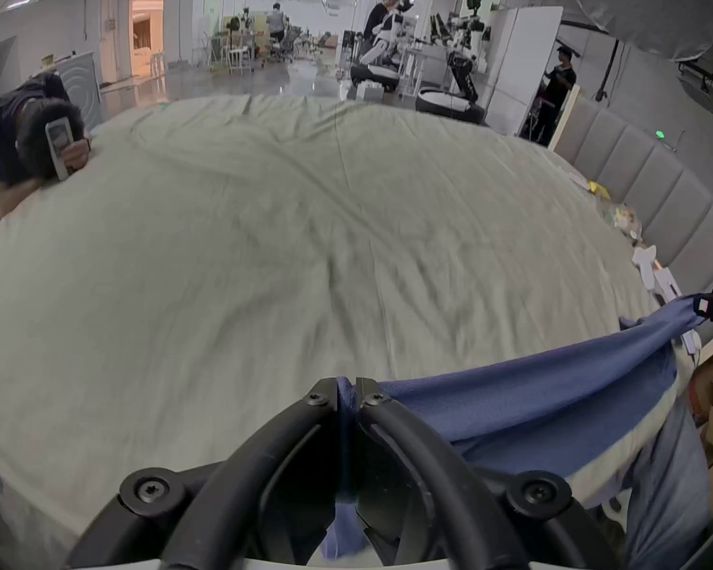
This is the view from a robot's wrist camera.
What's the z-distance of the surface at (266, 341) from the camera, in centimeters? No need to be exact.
Approximately 23 centimeters

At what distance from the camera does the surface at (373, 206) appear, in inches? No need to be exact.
Approximately 15 inches

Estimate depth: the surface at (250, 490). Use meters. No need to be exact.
Approximately 0.05 meters

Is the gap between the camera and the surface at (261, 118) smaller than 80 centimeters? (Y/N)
Y

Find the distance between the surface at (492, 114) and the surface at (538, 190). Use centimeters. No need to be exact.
Approximately 310 centimeters

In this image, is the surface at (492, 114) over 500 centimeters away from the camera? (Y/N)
N

